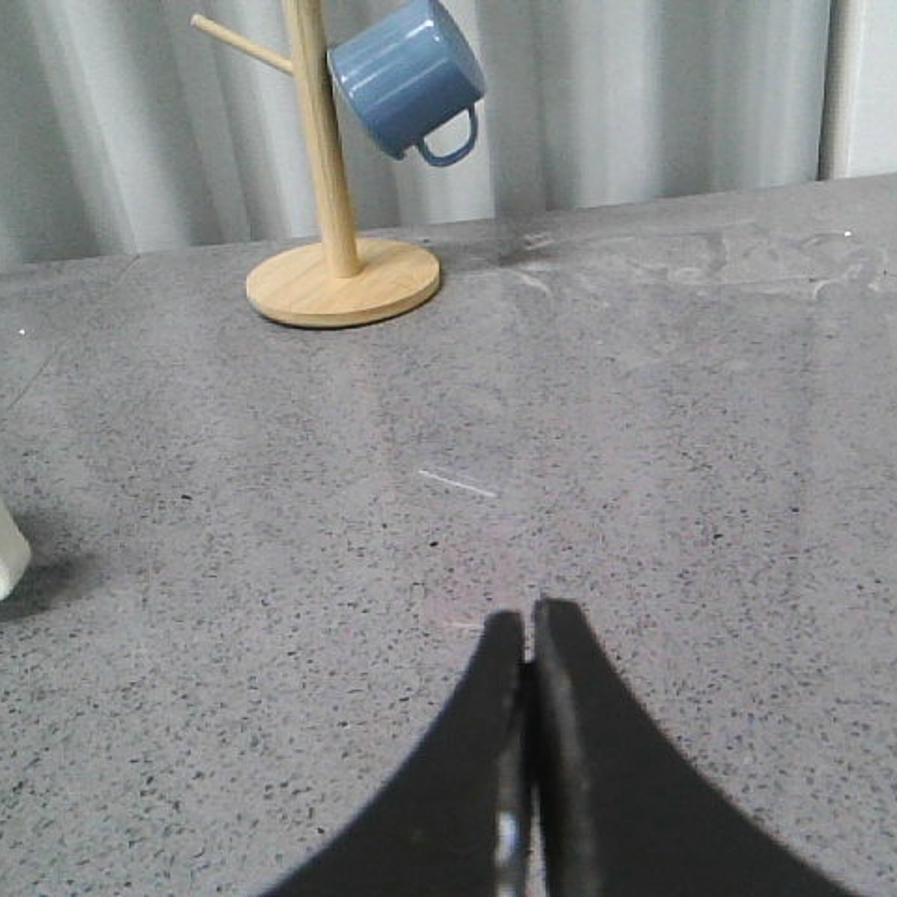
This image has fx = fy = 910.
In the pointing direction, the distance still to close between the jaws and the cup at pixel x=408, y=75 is 0.438 meters.
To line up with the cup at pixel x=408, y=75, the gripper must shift left.
